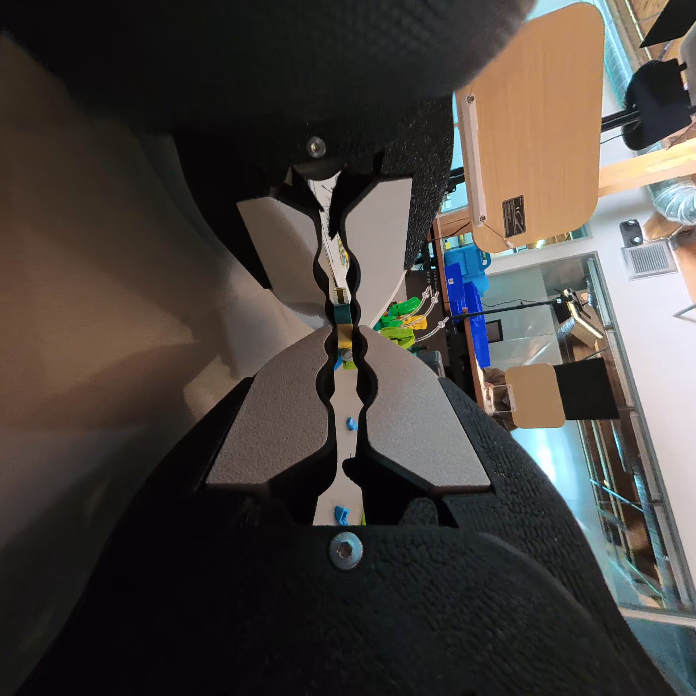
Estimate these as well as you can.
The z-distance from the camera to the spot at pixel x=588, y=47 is forty-seven centimetres.
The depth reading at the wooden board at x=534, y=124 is fifty-one centimetres.
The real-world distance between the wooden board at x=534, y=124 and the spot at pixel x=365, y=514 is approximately sixty-seven centimetres.
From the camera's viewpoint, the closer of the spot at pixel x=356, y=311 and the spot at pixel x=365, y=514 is the spot at pixel x=356, y=311.
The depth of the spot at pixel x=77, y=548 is eight centimetres.
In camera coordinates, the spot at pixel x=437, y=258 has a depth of one hundred ninety-seven centimetres.
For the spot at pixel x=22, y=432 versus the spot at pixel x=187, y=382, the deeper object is the spot at pixel x=187, y=382.
